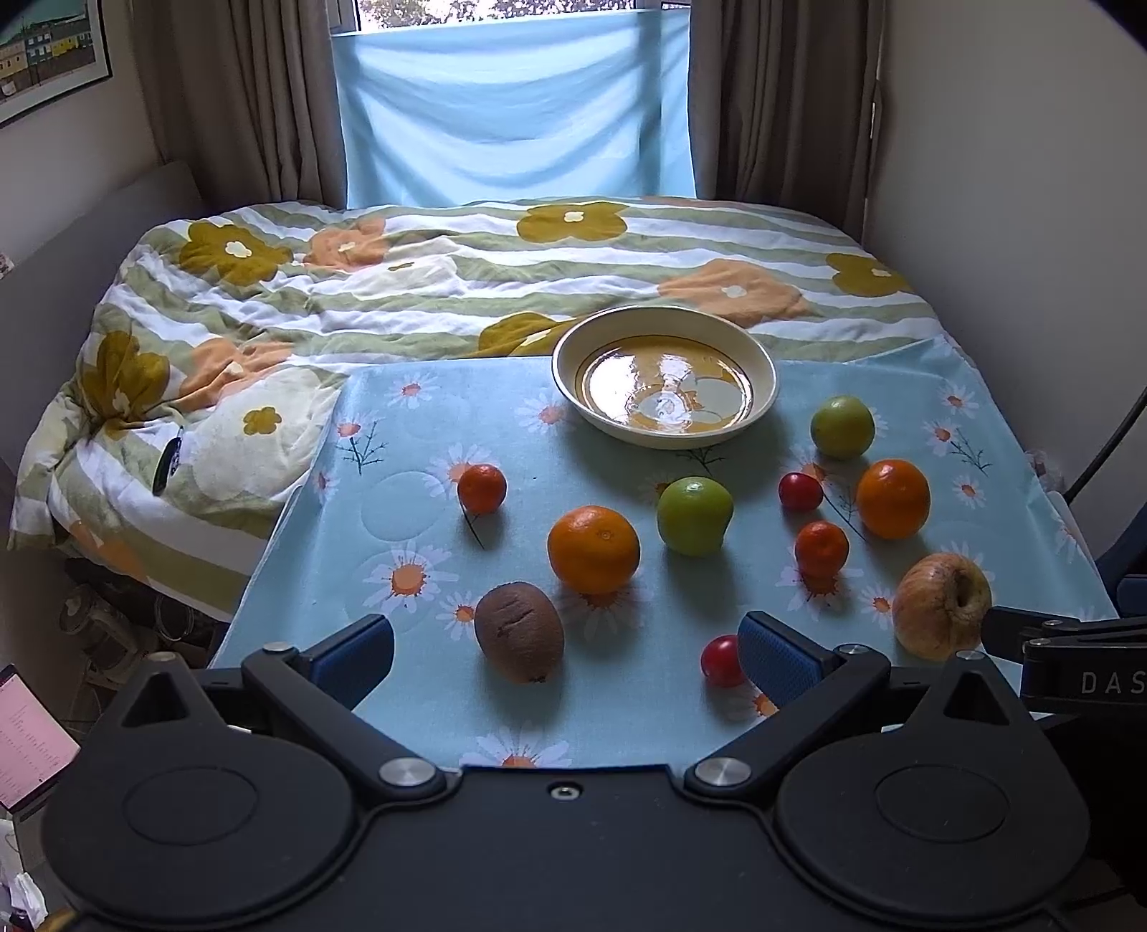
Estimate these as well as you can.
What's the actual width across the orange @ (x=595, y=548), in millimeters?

57mm

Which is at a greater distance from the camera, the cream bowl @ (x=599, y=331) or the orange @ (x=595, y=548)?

the cream bowl

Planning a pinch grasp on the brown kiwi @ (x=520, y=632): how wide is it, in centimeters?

4.8cm

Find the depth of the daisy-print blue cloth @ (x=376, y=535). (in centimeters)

38.8cm

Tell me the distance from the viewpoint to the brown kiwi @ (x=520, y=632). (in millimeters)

296mm

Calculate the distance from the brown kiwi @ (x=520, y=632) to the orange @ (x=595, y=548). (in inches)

2.7in

